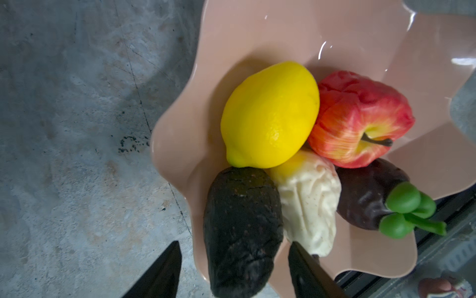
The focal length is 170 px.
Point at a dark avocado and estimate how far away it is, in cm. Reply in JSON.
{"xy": [242, 216], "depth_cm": 9.8}
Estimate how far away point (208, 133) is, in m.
0.137
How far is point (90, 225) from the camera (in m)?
0.176
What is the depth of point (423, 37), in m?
0.126
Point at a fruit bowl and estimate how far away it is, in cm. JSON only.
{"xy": [369, 37], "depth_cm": 13.5}
